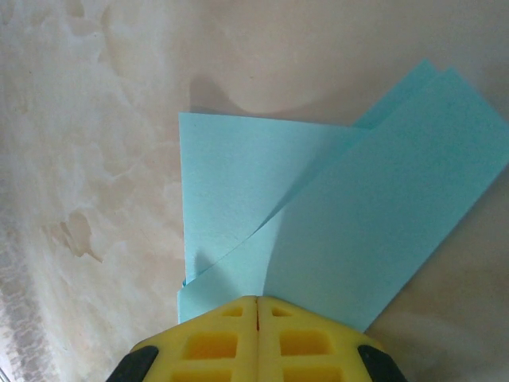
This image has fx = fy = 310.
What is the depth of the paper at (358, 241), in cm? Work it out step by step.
True size ~ 2.9 cm
Opposite edges: (310, 183), (399, 289)
Size in pixels = sqrt((399 - 310)**2 + (289 - 183)**2) = 138 px
Distance from the camera = focal length * true size / size in pixels = 310 * 2.9 / 138 = 6.5 cm
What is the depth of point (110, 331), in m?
0.173
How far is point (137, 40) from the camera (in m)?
0.100
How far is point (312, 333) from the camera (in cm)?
7.1
